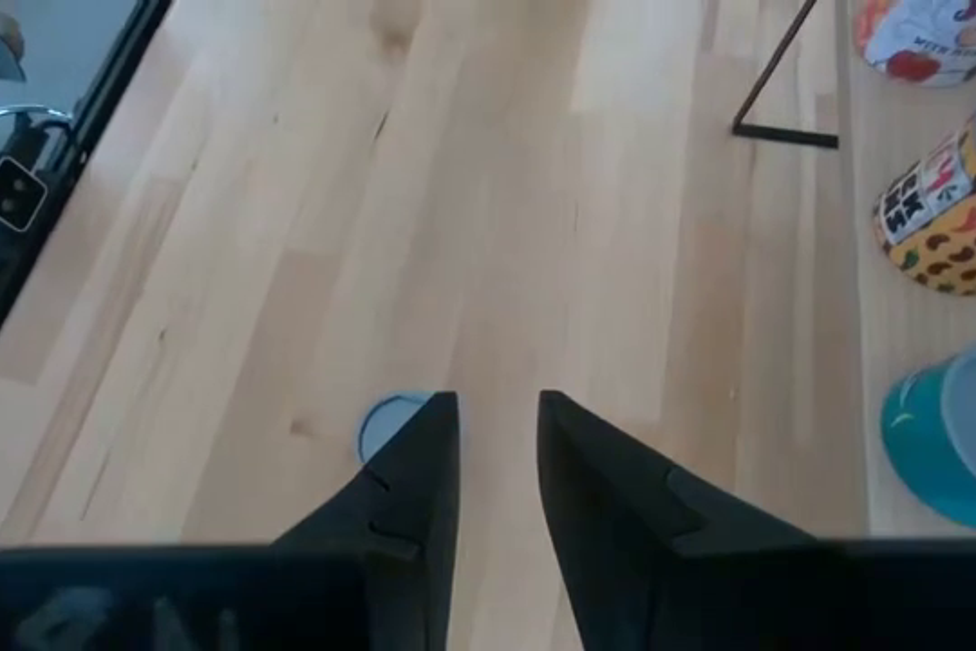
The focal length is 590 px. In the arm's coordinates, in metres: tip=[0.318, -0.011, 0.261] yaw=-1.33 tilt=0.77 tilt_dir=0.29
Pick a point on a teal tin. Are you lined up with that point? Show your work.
Teal tin: at (953, 405)
Spot straight below the gripper: (477, 530)
Error right in the image: about 0.163 m
Error up in the image: about 0.027 m
Image right, in the arm's axes = (cos(yaw), sin(yaw)) = (cos(-1.33), sin(-1.33)) = (0.238, -0.971)
Image up, in the arm's axes = (-sin(yaw), cos(yaw)) = (0.971, 0.238)
Move = error right * image right + error up * image up = 0.163 * (0.238, -0.971) + 0.027 * (0.971, 0.238) = (0.065, -0.152) m
Goal = tip + move = (0.318, -0.011) + (0.065, -0.152) = (0.383, -0.163) m
Distance to move = sqrt(0.065^2 + (-0.152)^2) = 0.165 m
Lined up (within 0.02 m)? 0.165 >= 0.02, so no
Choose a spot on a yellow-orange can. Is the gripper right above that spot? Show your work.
Yellow-orange can: at (949, 205)
Spot straight below the gripper: (477, 530)
Error right in the image: about 0.181 m
Error up in the image: about 0.104 m
Image right, in the arm's axes = (cos(yaw), sin(yaw)) = (cos(-1.33), sin(-1.33)) = (0.238, -0.971)
Image up, in the arm's axes = (-sin(yaw), cos(yaw)) = (0.971, 0.238)
Move = error right * image right + error up * image up = 0.181 * (0.238, -0.971) + 0.104 * (0.971, 0.238) = (0.144, -0.151) m
Goal = tip + move = (0.318, -0.011) + (0.144, -0.151) = (0.462, -0.162) m
Distance to move = sqrt(0.144^2 + (-0.151)^2) = 0.209 m
Lined up (within 0.02 m)? 0.209 >= 0.02, so no
